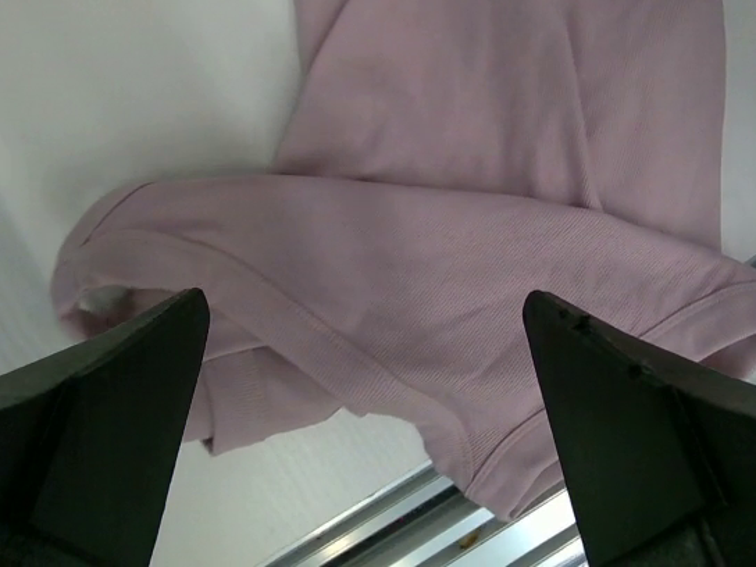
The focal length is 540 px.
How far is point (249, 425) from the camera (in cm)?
25.2
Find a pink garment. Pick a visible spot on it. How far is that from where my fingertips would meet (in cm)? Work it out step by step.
Where the fingertips would meet: at (370, 309), depth: about 14.9 cm
Pink garment: at (512, 93), depth: about 28.1 cm
Forward = object depth - fingertip depth = 28.1 - 14.9 = 13.2 cm
Right of the fingertips: about 7.2 cm
Down from the fingertips: about -9.5 cm
Total distance = sqrt(forward^2 + right^2 + down^2) = sqrt(13.2^2 + 7.2^2 + (-9.5)^2) = 17.8 cm
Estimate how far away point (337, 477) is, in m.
0.286
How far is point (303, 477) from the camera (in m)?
0.284
